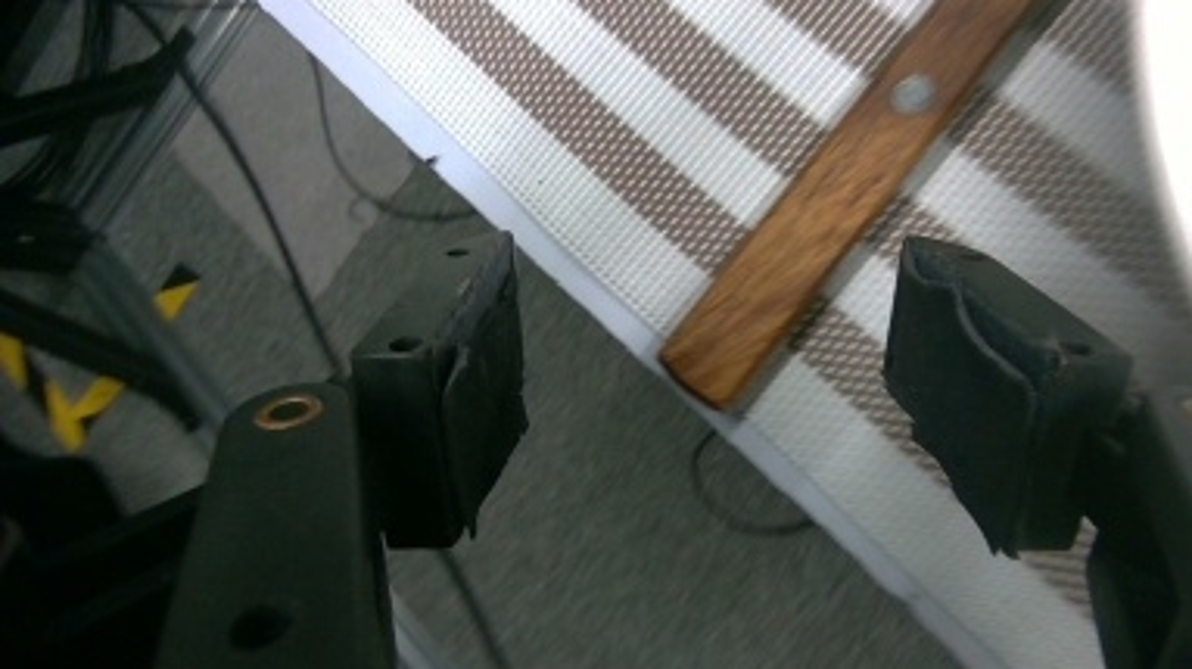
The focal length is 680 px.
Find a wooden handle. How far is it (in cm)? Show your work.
Location: (863, 157)
Edges: (836, 129), (903, 179)
Apparent size = sqrt((903 - 836)**2 + (179 - 129)**2) = 84 px
Actual size ~ 1.4 cm
Distance from the camera = focal length * actual size / apparent size = 680 * 1.4 / 84 = 11.3 cm
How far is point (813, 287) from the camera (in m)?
0.12
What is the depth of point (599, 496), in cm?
89.5
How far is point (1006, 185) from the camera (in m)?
0.12
